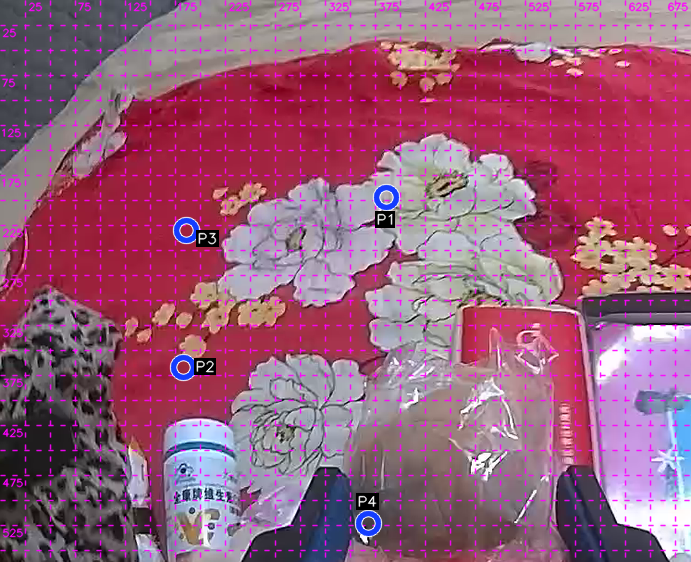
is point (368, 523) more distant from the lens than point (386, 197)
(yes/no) no
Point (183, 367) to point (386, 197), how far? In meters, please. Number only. 0.233
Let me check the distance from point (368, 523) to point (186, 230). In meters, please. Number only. 0.479
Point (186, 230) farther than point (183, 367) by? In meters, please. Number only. 0.126
